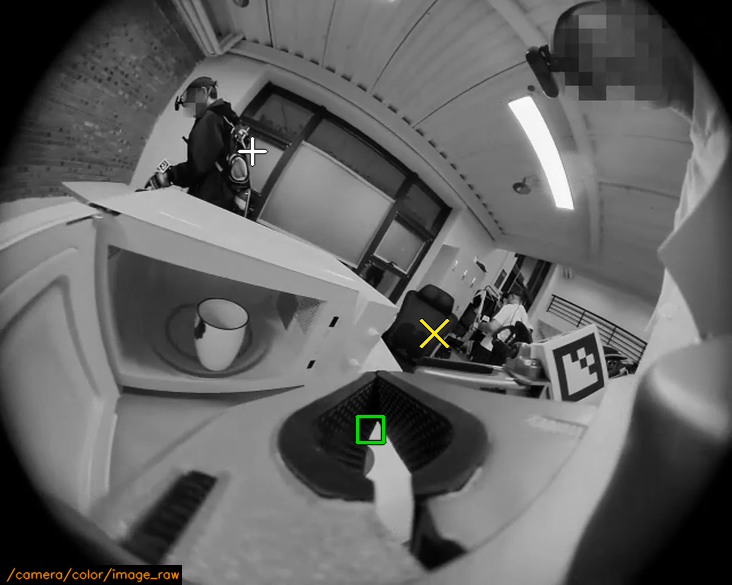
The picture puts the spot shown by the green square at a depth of 0.09 meters.
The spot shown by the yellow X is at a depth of 1.36 meters.
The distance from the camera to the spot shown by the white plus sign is 1.63 meters.
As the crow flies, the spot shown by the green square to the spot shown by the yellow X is 1.39 meters.
